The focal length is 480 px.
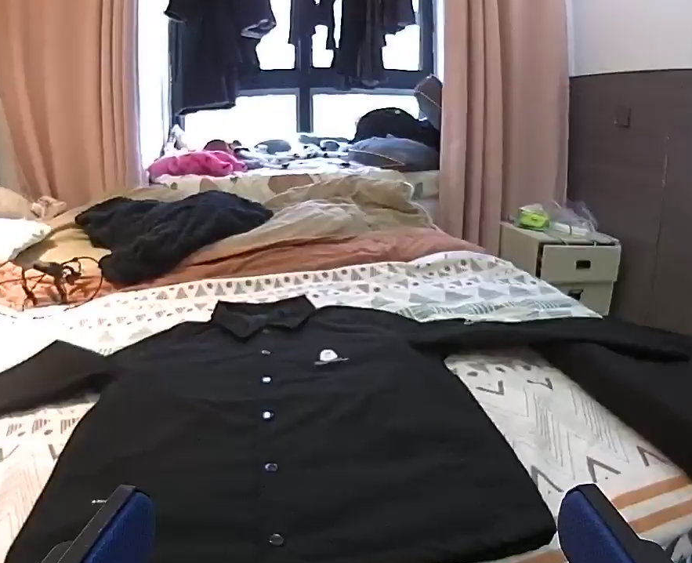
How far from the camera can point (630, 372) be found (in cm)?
54.4

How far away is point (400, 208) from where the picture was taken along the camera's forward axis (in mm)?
1600

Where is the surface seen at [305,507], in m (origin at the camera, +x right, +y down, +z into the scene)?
(-0.037, 0.196, 0.390)

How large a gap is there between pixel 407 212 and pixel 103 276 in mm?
962

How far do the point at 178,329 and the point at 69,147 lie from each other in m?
1.39

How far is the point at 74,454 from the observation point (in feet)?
1.52

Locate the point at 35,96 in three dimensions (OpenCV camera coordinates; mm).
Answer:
(-1272, -816, 1614)

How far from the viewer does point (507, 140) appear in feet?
6.21

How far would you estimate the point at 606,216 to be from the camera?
1.87 meters

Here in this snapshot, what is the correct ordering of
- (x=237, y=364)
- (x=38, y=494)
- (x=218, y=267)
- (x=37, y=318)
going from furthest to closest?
(x=218, y=267) > (x=37, y=318) > (x=237, y=364) > (x=38, y=494)

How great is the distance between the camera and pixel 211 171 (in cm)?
201.9

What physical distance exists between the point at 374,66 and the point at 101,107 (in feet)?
4.02

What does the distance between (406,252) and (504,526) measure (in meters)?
0.96

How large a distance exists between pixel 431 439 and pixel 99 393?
1.545ft

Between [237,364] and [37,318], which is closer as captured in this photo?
[237,364]

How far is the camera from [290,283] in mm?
1105

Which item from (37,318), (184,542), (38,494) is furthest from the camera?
(37,318)

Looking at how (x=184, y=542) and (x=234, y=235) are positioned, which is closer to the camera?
(x=184, y=542)

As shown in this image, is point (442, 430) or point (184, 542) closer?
point (184, 542)

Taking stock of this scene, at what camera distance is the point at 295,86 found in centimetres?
272.1

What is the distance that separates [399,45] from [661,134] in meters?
1.71

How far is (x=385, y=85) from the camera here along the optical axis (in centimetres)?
277.8

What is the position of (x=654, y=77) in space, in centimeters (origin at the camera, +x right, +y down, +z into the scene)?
(116.7, -83.8, 148.0)
